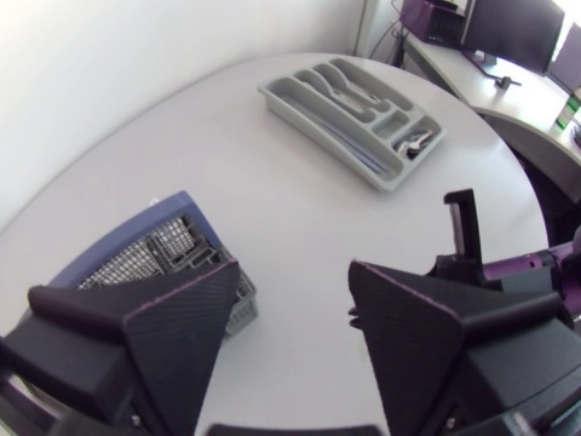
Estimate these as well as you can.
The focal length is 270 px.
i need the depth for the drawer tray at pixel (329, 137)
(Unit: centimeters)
47.9
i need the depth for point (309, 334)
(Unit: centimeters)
34.9
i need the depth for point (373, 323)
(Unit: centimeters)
8.4
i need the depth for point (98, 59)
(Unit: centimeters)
40.1
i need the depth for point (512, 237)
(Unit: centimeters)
43.8
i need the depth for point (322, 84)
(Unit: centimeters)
59.0
